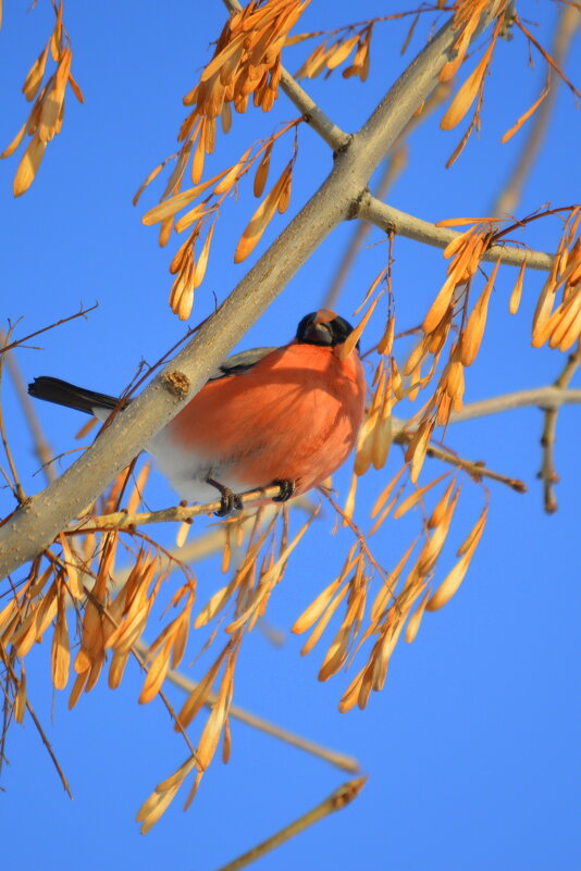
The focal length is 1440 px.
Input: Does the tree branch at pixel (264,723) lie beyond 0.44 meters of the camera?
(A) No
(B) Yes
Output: (B)
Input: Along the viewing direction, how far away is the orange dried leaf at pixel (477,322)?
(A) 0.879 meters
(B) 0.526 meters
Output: (B)
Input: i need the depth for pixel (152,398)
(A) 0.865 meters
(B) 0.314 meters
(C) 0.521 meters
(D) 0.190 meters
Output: (C)
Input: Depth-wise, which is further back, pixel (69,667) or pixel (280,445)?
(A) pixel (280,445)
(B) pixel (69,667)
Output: (A)
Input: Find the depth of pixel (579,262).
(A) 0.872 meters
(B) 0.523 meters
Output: (B)
